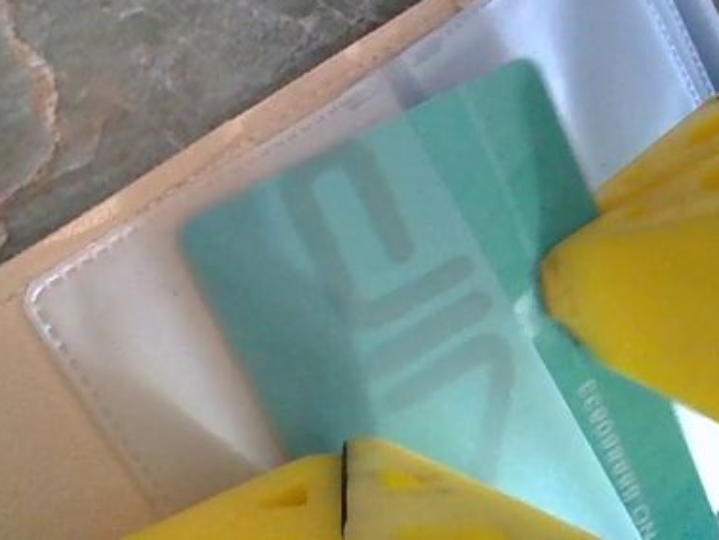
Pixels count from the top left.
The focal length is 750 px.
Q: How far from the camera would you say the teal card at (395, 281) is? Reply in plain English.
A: The distance between the lens and the teal card at (395, 281) is 10.0 cm.
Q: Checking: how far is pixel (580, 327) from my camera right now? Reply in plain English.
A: The distance between the lens and pixel (580, 327) is 10.9 cm.
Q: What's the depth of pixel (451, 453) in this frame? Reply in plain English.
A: The depth of pixel (451, 453) is 10.4 cm.
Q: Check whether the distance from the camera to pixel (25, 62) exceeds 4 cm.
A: yes
